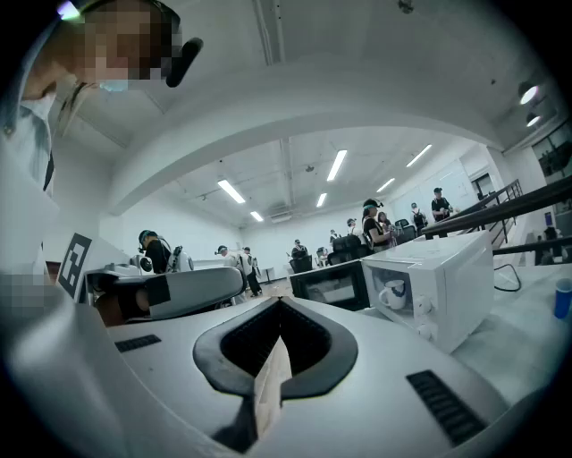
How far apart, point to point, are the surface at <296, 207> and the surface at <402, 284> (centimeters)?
520.1 cm
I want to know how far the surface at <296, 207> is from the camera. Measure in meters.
5.461 m
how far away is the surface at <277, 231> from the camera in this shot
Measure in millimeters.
5455 mm
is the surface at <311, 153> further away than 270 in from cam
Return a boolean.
False
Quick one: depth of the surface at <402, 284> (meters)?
0.360 m
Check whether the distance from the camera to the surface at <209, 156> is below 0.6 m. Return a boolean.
False
